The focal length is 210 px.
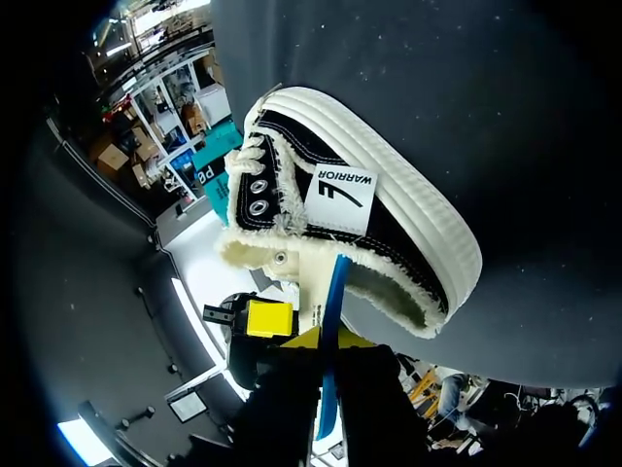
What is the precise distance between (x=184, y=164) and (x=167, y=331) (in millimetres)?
2437

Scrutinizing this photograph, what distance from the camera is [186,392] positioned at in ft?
3.402

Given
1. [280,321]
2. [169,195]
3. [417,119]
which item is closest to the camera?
[417,119]

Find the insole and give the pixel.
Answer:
(331, 291)

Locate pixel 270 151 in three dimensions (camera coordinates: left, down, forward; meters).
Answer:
(0.038, -0.068, 0.129)

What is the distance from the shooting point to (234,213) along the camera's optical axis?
0.101m

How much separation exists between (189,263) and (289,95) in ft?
11.291

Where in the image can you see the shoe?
[390,210]

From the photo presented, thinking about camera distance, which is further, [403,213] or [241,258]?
[241,258]

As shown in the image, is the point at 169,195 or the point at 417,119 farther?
the point at 169,195

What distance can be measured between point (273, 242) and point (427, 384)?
10.768ft

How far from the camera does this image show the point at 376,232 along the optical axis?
0.318 feet

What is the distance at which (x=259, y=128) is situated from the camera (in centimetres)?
13.9

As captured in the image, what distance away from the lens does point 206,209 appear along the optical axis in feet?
9.473

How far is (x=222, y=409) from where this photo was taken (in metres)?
1.978

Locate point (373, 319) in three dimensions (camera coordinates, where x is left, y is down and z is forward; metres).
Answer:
(-0.096, 0.139, 0.373)

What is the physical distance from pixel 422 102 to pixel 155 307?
3685mm

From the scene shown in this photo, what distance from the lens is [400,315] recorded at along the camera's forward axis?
0.373 feet

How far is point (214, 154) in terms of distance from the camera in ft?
1.373
